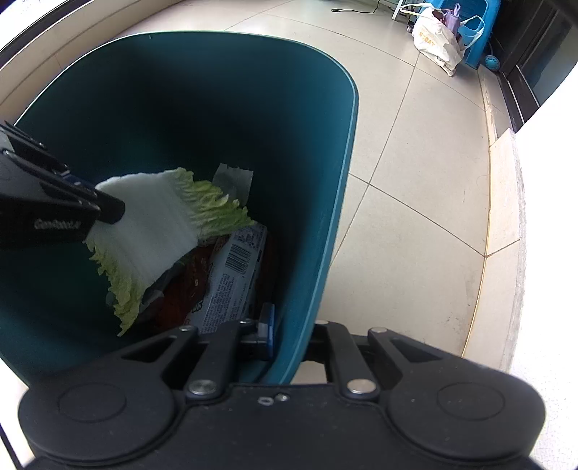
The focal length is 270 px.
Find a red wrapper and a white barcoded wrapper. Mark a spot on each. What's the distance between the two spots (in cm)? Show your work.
Red wrapper: at (180, 293), depth: about 27.0 cm
White barcoded wrapper: at (231, 274), depth: about 28.5 cm
Offset across the image: about 5.8 cm
Depth offset = 28.5 - 27.0 = 1.5 cm
Straight-line distance = sqrt(offset across the image^2 + depth offset^2) = sqrt(5.8^2 + 1.5^2) = 6.0 cm
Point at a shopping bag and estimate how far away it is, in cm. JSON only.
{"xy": [435, 41], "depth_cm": 63.3}
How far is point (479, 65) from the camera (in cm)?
78.1
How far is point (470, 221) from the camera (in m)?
0.46
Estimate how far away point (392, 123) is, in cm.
52.6
